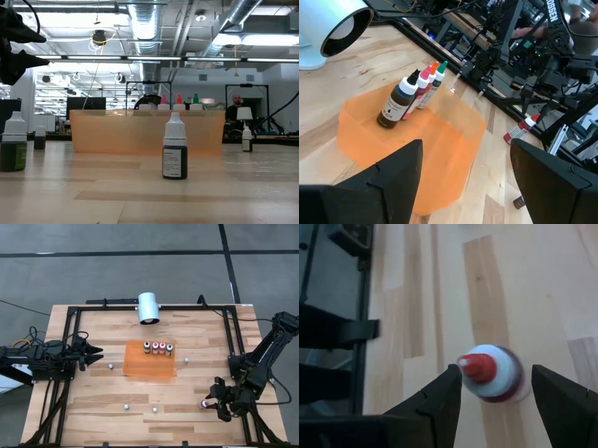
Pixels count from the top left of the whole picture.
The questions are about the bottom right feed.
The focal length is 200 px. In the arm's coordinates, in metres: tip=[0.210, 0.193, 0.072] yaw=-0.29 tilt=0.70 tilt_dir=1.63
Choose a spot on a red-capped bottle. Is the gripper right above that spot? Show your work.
Red-capped bottle: at (489, 374)
Going straight down, the gripper lands at: (501, 374)
Gap right in the picture ~ -0.007 m
Gap up in the picture ~ 0.000 m
Picture right, in the arm's axes = (cos(yaw), sin(yaw)) = (cos(-0.29), sin(-0.29)) = (0.958, -0.286)
Picture up, in the arm's axes = (-sin(yaw), cos(yaw)) = (0.286, 0.958)
Move = gap right * picture right + gap up * picture up = -0.007 * (0.958, -0.286) + 0.000 * (0.286, 0.958) = (-0.007, 0.002) m
Goal = tip + move = (0.210, 0.193) + (-0.007, 0.002) = (0.203, 0.195) m
Length of the move = sqrt((-0.007)**2 + 0.002**2) = 0.007 m
Lined up (within 0.02 m)? 0.007 < 0.02, so yes
